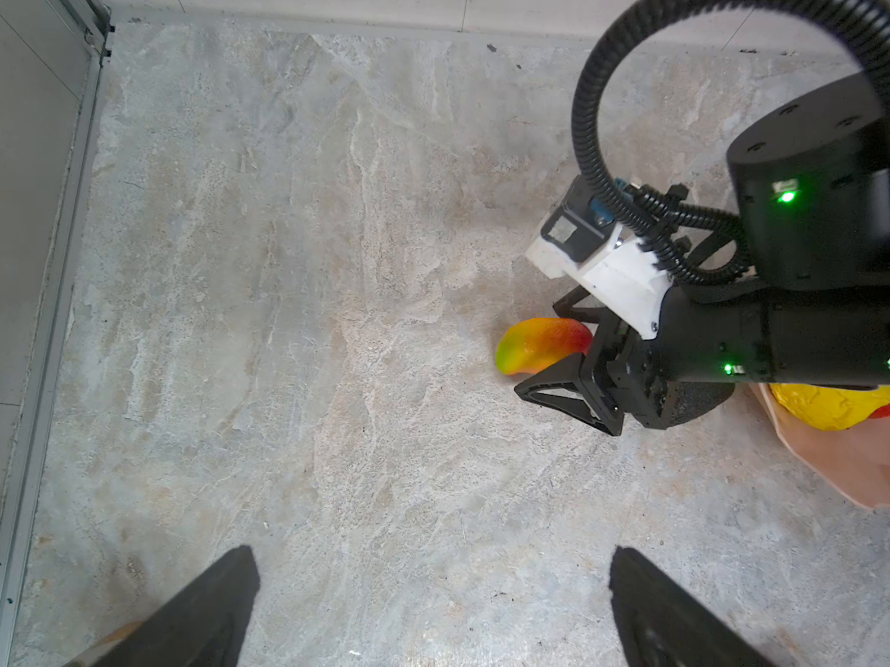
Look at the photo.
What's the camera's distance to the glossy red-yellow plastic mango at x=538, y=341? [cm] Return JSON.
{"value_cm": 30}

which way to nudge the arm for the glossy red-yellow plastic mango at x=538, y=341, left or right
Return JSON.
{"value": "right"}

